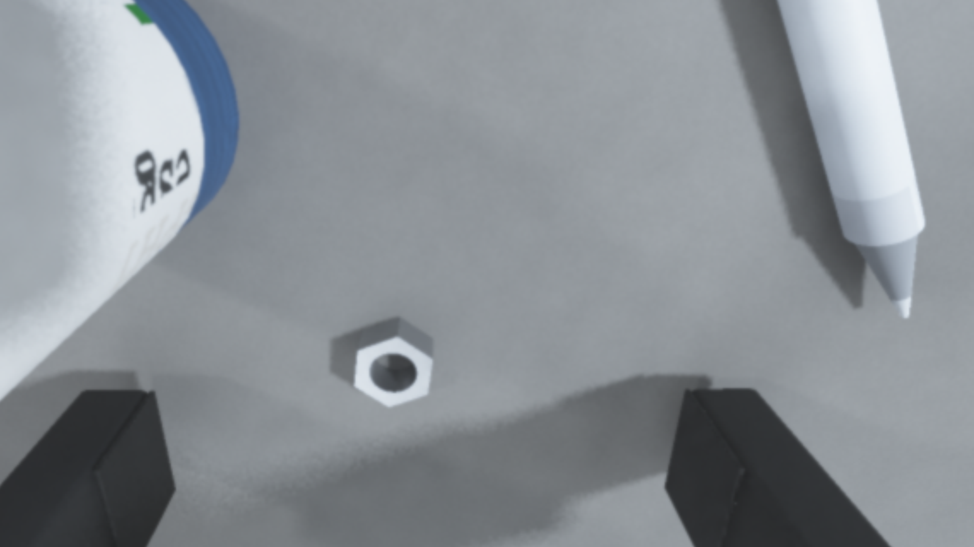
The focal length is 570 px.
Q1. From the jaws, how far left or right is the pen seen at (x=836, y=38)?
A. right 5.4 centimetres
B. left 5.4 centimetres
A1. A

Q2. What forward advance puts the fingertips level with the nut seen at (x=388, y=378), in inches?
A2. 0.2 inches

